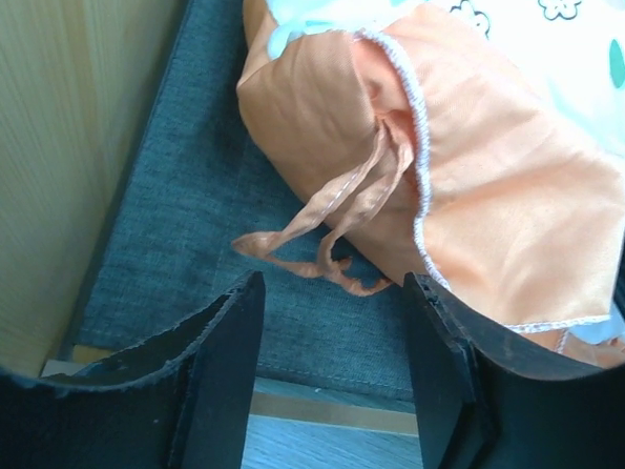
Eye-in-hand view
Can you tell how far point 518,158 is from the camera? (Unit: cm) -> 13.1 cm.
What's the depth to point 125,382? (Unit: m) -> 0.067 m.
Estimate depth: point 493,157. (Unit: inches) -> 5.1 in.
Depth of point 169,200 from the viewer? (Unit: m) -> 0.222 m.
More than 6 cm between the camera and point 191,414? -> Yes.
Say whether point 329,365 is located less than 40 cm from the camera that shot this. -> Yes.
